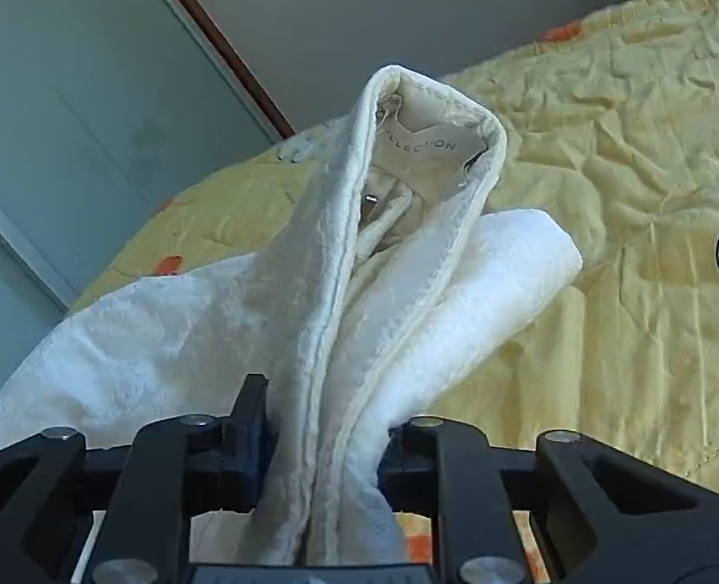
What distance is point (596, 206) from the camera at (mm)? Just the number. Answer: 312
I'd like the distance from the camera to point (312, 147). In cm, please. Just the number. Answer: 65.9
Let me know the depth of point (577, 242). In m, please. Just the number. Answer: 0.301
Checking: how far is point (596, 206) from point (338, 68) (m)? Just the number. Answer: 1.284
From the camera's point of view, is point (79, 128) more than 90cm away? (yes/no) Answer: Yes.
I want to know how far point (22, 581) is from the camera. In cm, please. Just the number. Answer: 5.2
